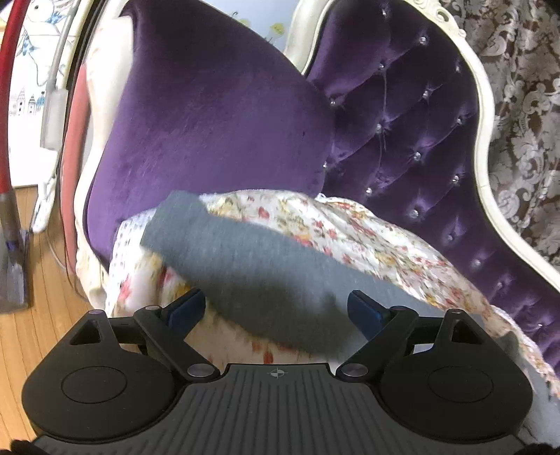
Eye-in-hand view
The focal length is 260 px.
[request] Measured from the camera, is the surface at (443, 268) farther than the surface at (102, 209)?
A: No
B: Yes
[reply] B: Yes
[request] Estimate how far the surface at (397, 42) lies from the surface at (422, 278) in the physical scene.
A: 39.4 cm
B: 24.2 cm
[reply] A: 39.4 cm
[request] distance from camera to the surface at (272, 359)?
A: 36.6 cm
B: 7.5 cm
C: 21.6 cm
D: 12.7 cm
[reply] D: 12.7 cm
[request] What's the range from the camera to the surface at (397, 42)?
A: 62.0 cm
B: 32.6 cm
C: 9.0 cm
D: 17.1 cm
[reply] B: 32.6 cm
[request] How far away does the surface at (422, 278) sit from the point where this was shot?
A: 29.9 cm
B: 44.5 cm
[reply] A: 29.9 cm
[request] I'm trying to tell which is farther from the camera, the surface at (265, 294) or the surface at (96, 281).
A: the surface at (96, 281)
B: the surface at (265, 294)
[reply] A: the surface at (96, 281)
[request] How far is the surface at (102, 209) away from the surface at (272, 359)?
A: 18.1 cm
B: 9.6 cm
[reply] A: 18.1 cm
